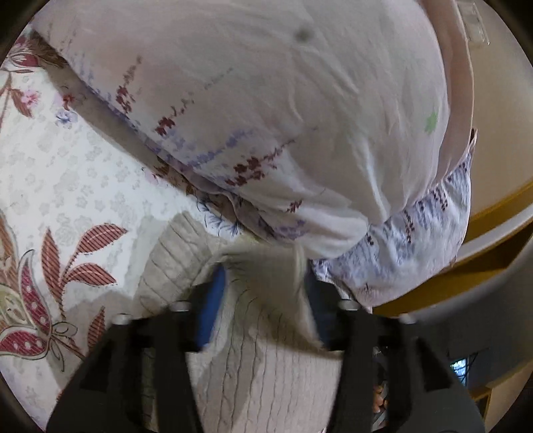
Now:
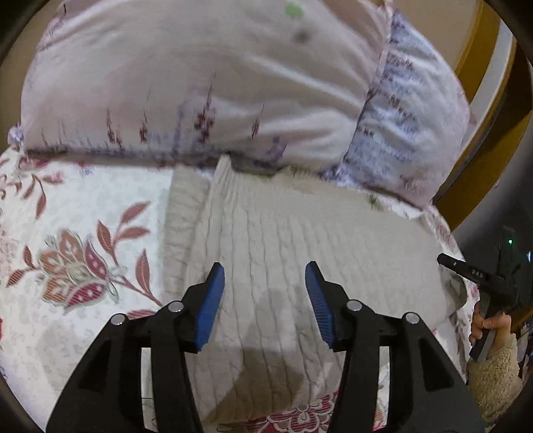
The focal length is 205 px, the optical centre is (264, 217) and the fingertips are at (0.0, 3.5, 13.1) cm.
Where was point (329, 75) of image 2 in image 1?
[392, 192]
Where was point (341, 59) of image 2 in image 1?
[413, 184]
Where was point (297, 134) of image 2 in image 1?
[323, 230]
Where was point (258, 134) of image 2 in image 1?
[293, 213]
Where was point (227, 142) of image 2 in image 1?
[254, 199]
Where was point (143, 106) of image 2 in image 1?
[192, 90]
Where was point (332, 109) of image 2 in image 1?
[365, 218]
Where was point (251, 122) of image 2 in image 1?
[295, 198]
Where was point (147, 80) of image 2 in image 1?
[228, 60]
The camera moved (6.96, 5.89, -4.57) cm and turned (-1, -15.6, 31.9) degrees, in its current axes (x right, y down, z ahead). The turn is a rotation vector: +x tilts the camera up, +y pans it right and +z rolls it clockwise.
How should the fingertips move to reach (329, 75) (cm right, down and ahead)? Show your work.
In image 1: (392, 192)
Lens distortion: large, but it has little effect on this depth
Corrected for the turn = (392, 192) rotated by (1, 15.6, -31.9) degrees = (440, 86)
Parallax in x = 440 − 329 = 111 px
Pixels from centre = 440 − 264 = 176 px
Depth = (focal length × move right − pixels from centre × move ahead) ÷ parallax = (205 × 6.96 − 176 × (-4.57)) ÷ 111 = (1426.8 − (-804.32)) ÷ 111 = 2231.12 ÷ 111 = 20.1 cm
Right of the camera ≈ 8.0 cm
Down from the camera ≈ -17.7 cm
Offset = (right, down, depth) − fingertips = (8.0, -17.7, 20.1) − (0.0, 3.5, 13.1) = (8.0, -21.2, 7.0) cm
Is that point where the fingertips would close? no
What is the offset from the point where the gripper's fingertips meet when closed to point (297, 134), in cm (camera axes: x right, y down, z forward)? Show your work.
In image 1: (323, 230)
Lens distortion: small
Corrected for the turn = (323, 230) rotated by (1, 15.6, -31.9) degrees = (384, 174)
Parallax in x = 384 − 297 = 87 px
Pixels from centre = 384 − 264 = 120 px
Depth = (focal length × move right − pixels from centre × move ahead) ÷ parallax = (205 × 6.96 − 120 × (-4.57)) ÷ 87 = (1426.8 − (-548.4)) ÷ 87 = 1975.2 ÷ 87 = 22.7 cm
Right of the camera ≈ 3.8 cm
Down from the camera ≈ -9.9 cm
Offset = (right, down, depth) − fingertips = (3.8, -9.9, 22.7) − (0.0, 3.5, 13.1) = (3.8, -13.4, 9.6) cm
Is that point where the fingertips would close? no
